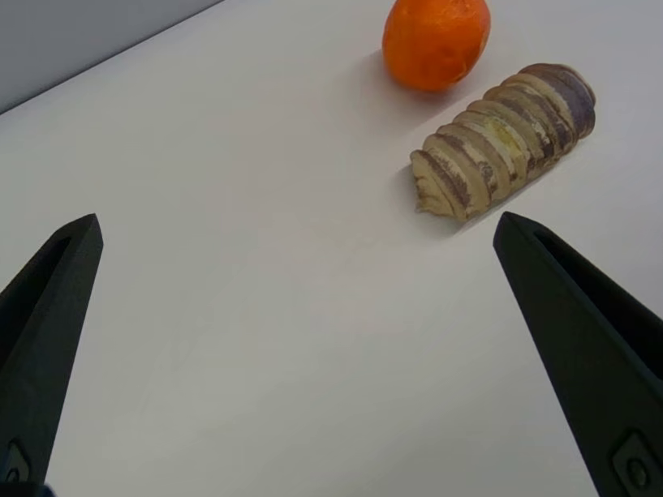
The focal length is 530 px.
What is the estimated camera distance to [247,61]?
431 millimetres

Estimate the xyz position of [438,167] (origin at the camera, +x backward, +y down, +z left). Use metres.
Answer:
(-0.365, -0.055, -0.071)

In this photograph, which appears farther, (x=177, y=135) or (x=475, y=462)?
(x=177, y=135)

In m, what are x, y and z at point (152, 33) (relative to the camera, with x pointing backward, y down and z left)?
(-0.433, -0.185, 0.154)

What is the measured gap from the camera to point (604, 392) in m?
0.090

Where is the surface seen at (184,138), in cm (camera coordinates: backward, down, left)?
(-39.9, -8.6, 11.6)

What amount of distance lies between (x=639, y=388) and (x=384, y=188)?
0.322m

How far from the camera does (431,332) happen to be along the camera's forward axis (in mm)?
359

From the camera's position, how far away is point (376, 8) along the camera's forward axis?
46.3cm

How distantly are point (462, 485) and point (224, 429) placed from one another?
148 millimetres

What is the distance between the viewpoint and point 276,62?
433 millimetres

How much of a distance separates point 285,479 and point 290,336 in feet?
0.290

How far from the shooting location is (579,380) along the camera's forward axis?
3.86 inches

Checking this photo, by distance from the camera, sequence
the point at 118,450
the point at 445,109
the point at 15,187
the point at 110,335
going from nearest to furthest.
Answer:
the point at 118,450 → the point at 110,335 → the point at 15,187 → the point at 445,109

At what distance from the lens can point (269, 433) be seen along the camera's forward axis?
0.325m

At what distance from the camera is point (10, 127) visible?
15.30 inches

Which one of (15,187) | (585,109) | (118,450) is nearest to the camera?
(118,450)

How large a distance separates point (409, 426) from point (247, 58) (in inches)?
12.23

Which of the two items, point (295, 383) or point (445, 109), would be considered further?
point (445, 109)

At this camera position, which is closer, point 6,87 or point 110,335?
point 110,335

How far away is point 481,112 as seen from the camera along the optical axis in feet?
1.257

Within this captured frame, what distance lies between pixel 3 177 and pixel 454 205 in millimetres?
335

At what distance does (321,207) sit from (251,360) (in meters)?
0.122
